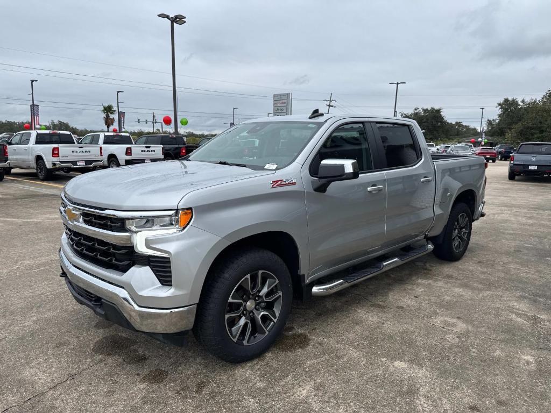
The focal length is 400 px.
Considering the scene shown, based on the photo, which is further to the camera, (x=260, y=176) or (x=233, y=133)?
(x=233, y=133)

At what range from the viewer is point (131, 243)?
249 cm

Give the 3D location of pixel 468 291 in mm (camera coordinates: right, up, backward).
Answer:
(2064, -912, -4332)

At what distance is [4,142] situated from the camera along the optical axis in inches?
637

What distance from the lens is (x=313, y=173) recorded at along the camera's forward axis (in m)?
3.24

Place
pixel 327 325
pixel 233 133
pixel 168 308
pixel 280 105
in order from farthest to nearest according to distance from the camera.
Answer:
pixel 280 105 > pixel 233 133 > pixel 327 325 > pixel 168 308

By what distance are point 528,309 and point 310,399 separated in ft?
8.59

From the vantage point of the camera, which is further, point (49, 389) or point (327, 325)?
point (327, 325)

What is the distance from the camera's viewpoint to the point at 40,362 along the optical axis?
2922 mm

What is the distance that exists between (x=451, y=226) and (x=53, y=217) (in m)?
7.18

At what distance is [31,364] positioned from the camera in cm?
290

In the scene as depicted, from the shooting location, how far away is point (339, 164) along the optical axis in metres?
3.01

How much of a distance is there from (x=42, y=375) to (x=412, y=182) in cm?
363

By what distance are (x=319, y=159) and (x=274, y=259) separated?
3.10 ft

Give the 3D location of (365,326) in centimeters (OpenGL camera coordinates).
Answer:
(78, -104, -349)

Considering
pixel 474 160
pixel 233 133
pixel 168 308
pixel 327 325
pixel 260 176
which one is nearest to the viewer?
pixel 168 308

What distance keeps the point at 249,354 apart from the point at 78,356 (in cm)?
129

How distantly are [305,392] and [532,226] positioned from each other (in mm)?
7014

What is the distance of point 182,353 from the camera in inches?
121

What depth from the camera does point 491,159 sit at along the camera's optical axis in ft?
118

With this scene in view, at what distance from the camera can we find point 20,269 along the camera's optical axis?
16.0 ft

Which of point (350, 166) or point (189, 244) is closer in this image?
point (189, 244)

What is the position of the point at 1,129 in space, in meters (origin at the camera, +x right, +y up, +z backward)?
(-52.90, 14.90, -78.12)
